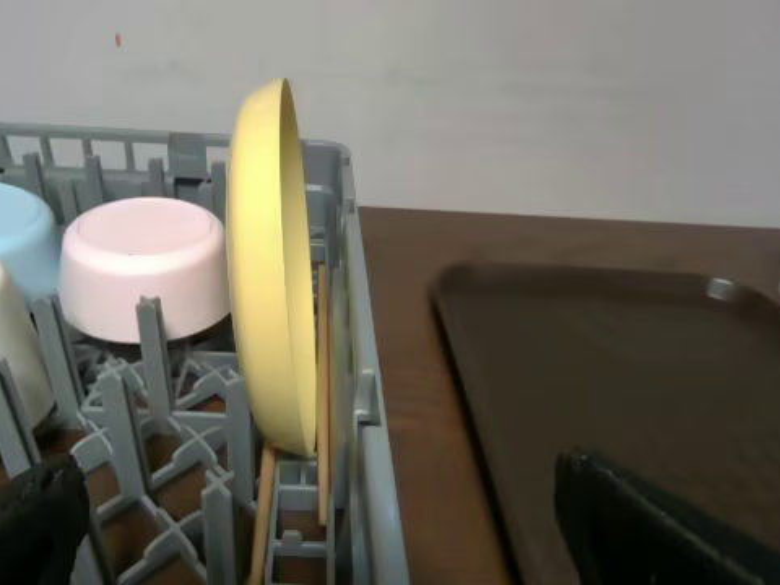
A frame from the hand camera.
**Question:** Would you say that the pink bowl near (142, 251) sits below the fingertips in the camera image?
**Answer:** No.

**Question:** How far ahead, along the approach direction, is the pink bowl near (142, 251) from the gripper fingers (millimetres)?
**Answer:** ~216 millimetres.

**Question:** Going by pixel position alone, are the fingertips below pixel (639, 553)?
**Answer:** No.

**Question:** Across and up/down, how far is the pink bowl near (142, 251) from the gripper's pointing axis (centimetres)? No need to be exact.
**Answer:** 10 centimetres to the left and 4 centimetres down.

